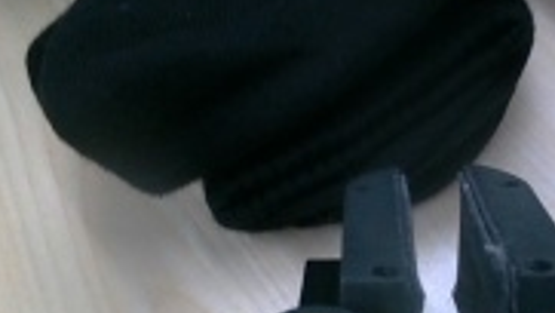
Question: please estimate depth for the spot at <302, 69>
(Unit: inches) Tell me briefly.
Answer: Measured from the camera, the spot at <302, 69> is 5.3 in away.

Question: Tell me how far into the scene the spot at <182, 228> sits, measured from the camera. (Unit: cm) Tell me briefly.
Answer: The camera is separated from the spot at <182, 228> by 15.6 cm.

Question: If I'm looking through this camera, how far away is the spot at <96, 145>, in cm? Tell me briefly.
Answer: From the lens, the spot at <96, 145> is about 14.0 cm away.

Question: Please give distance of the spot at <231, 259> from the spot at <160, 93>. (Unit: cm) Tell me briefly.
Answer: A string stretched from the spot at <231, 259> to the spot at <160, 93> would measure 4.0 cm.

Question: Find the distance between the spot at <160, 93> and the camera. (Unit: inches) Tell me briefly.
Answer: From the lens, the spot at <160, 93> is about 5.3 in away.

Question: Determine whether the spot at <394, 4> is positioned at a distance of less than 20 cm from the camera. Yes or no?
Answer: Yes

